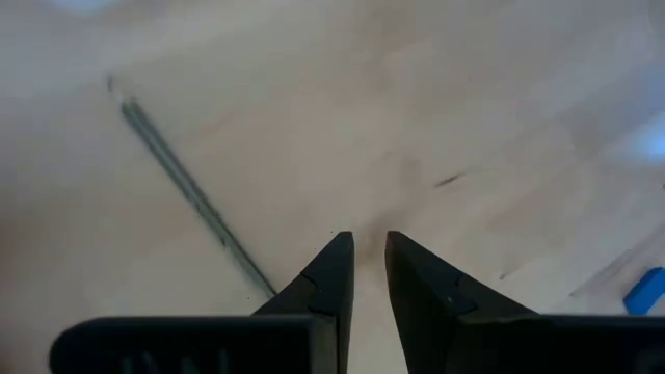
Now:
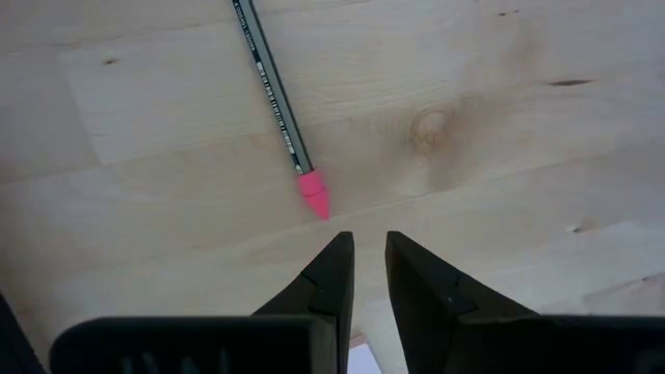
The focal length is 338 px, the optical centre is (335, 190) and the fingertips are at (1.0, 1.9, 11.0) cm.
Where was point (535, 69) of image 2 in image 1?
[422, 174]
